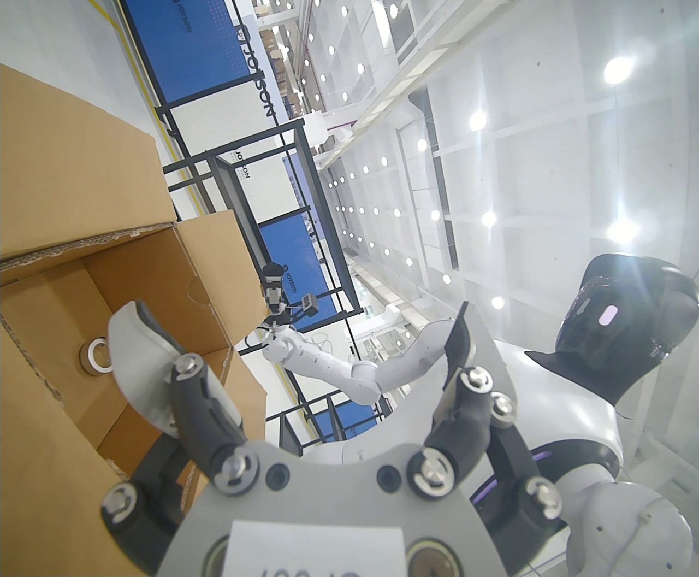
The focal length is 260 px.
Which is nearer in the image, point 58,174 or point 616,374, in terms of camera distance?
point 58,174

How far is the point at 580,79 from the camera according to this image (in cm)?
295.5

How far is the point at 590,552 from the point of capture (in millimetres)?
245

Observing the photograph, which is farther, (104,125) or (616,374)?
(616,374)

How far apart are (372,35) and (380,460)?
283.11 inches

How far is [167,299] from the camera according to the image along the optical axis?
1.385 feet

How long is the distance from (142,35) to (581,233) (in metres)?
5.871

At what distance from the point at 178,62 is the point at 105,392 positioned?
326.7 centimetres

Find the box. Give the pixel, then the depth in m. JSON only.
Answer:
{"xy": [110, 229], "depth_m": 0.229}

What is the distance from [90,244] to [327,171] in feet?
27.545

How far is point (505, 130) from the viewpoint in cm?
400.4

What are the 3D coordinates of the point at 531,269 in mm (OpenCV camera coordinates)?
(3507, -431, 4534)

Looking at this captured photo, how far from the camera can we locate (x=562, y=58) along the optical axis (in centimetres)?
301.7

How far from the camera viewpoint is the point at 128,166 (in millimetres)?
272

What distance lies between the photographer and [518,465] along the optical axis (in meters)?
0.067

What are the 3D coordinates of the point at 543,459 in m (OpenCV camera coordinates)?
(0.286, 0.227, 0.336)

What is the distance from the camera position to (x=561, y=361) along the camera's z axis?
1.487 feet

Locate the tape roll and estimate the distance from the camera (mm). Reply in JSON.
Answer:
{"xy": [98, 355], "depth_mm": 347}

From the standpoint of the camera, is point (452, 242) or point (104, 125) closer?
point (104, 125)
